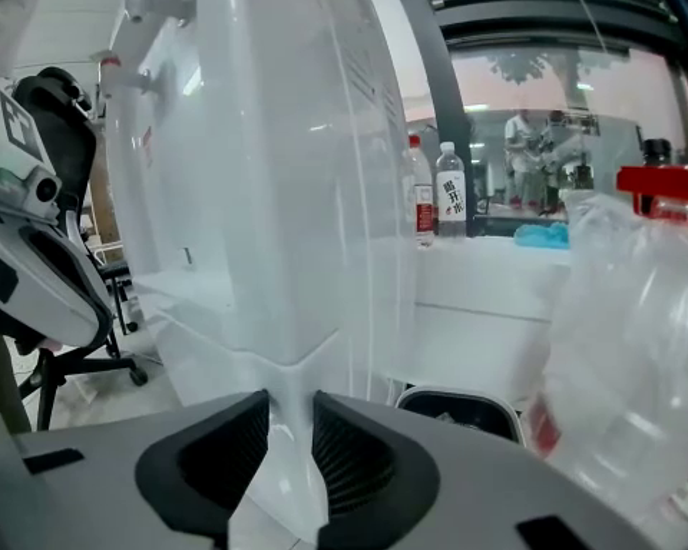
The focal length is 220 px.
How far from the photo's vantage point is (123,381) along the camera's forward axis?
0.478 m

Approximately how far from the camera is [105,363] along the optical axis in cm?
41.5

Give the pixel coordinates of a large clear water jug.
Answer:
(255, 175)

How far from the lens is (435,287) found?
38.7cm

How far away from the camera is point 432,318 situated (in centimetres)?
39.5

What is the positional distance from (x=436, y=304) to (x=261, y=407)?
366 mm

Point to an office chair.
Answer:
(82, 361)

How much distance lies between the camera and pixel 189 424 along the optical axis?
53mm

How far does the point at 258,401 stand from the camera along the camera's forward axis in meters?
0.087

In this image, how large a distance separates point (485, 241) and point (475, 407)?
1.201 ft

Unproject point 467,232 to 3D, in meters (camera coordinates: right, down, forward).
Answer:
(0.327, -0.111, 0.549)

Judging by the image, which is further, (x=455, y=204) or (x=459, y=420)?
(x=455, y=204)

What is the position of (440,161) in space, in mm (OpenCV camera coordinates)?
(222, -252, 453)

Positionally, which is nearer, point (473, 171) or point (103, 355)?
point (473, 171)

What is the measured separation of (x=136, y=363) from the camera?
1.926ft

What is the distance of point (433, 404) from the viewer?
1.000 ft

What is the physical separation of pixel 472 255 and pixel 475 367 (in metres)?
0.202

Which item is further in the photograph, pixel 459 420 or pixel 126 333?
pixel 126 333

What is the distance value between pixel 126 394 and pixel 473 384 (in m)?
0.993
